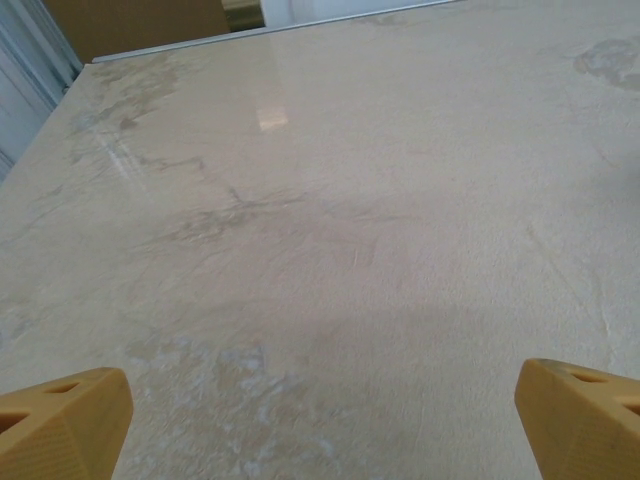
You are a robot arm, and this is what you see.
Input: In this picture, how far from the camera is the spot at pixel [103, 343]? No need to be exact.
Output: Close to 20 centimeters.
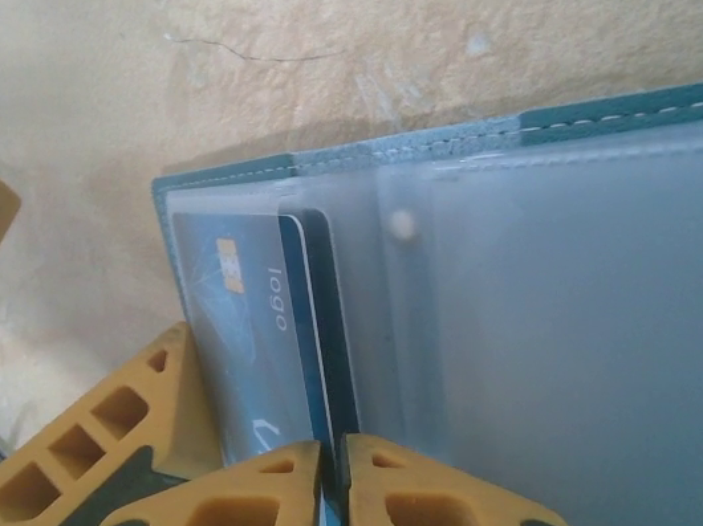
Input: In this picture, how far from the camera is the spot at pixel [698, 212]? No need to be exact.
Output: Close to 6 centimeters.
